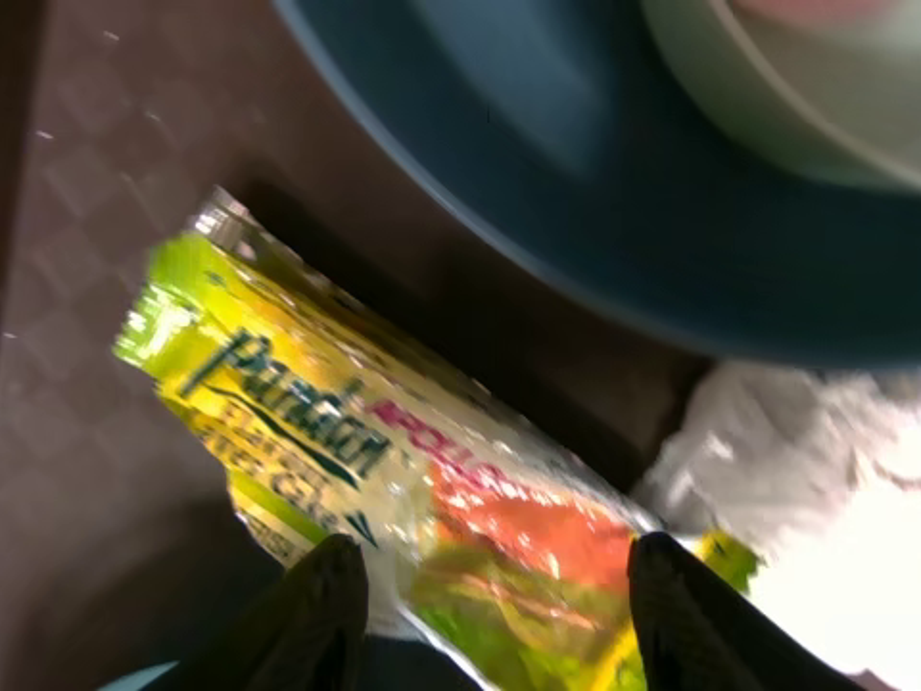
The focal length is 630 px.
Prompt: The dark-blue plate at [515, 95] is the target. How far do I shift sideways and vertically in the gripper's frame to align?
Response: 0.6 centimetres right; 6.2 centimetres up

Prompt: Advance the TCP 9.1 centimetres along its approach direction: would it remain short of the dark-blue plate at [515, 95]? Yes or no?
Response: no

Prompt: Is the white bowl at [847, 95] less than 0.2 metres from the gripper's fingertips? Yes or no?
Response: yes

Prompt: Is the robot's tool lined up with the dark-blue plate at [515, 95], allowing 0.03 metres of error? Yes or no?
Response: no

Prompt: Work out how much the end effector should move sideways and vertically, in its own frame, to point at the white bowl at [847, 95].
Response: 7.9 centimetres right; 6.2 centimetres up

